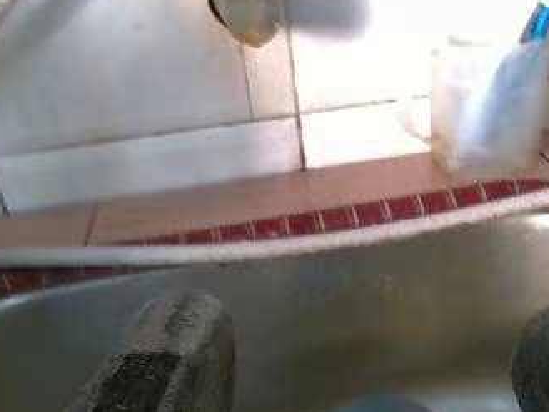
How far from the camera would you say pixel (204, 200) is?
The camera is 40.8 cm from pixel (204, 200).
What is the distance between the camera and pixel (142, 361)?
7.5 cm or so.
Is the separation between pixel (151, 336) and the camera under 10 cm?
Yes
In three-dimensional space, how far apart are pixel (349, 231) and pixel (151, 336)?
Roughly 28.2 cm in a straight line.
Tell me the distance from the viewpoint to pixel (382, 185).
Around 39.8 cm.
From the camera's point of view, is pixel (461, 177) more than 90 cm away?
No
